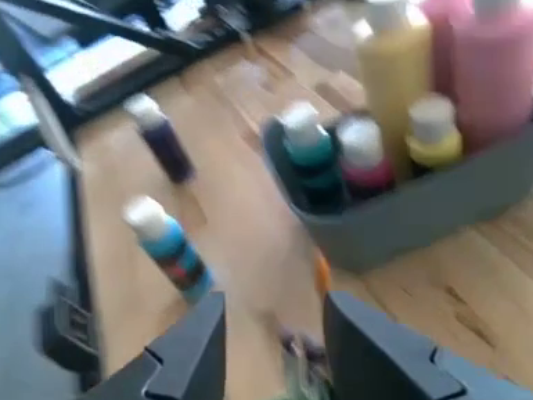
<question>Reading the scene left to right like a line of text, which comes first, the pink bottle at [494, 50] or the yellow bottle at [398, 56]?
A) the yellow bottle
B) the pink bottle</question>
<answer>A</answer>
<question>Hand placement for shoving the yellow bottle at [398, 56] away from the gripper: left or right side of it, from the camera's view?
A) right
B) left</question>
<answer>B</answer>
